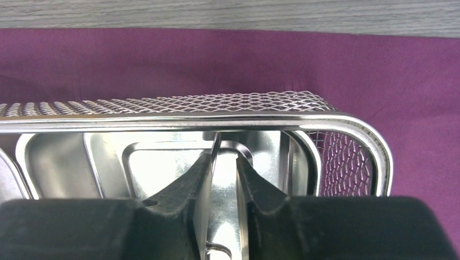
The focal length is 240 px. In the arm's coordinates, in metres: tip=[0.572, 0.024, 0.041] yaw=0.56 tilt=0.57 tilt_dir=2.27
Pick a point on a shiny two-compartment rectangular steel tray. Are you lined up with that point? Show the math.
Shiny two-compartment rectangular steel tray: pixel (102, 149)
Spot straight below the gripper: (224, 154)
Error right in the picture: about -0.087 m
Error up in the picture: about 0.000 m
Picture right, in the arm's axes = (cos(yaw), sin(yaw)) = (cos(0.56), sin(0.56)) = (0.847, 0.531)
Picture up, in the arm's axes = (-sin(yaw), cos(yaw)) = (-0.531, 0.847)
Move = error right * picture right + error up * picture up = -0.087 * (0.847, 0.531) + 0.000 * (-0.531, 0.847) = (-0.074, -0.046) m
New position = tip + move = (0.572, 0.024) + (-0.074, -0.046) = (0.498, -0.022) m
Distance to move = sqrt((-0.074)^2 + (-0.046)^2) = 0.087 m
Lined up (within 0.02 m)? 0.087 >= 0.02, so no
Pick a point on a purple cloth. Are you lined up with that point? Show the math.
Purple cloth: pixel (385, 77)
Spot straight below the gripper: (224, 154)
Error right in the picture: about 0.097 m
Error up in the picture: about 0.051 m
Picture right, in the arm's axes = (cos(yaw), sin(yaw)) = (cos(0.56), sin(0.56)) = (0.847, 0.531)
Picture up, in the arm's axes = (-sin(yaw), cos(yaw)) = (-0.531, 0.847)
Move = error right * picture right + error up * picture up = 0.097 * (0.847, 0.531) + 0.051 * (-0.531, 0.847) = (0.055, 0.095) m
New position = tip + move = (0.572, 0.024) + (0.055, 0.095) = (0.627, 0.119) m
Distance to move = sqrt(0.055^2 + 0.095^2) = 0.110 m
Lined up (within 0.02 m)? 0.110 >= 0.02, so no
